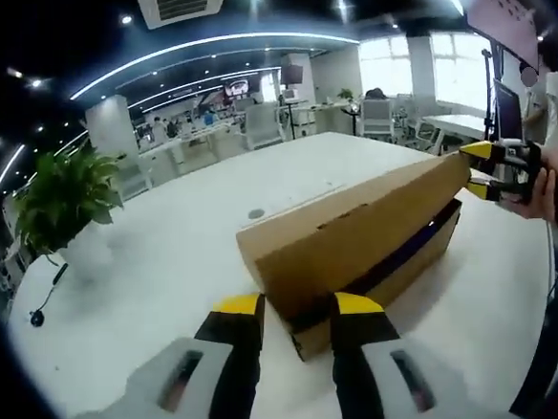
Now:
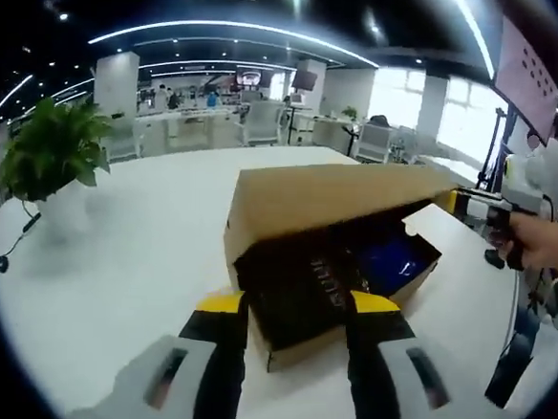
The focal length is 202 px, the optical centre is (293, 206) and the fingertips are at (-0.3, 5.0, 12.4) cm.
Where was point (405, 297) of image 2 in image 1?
[434, 256]
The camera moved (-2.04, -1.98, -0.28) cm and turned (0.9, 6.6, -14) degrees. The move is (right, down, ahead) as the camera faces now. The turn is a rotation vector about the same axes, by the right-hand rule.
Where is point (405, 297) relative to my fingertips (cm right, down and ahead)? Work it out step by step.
Same point in image 1: (434, 256)
Lens distortion: too large to triangulate
Depth ~ 26.9 cm
Right of the camera ~ 18.4 cm
Down from the camera ~ 15.0 cm
From the fingertips = (right, down, depth) - fingertips = (18.4, 15.0, 26.9) - (-0.3, 5.0, 12.4) = (18.7, 10.0, 14.5) cm
Between the fingers? no
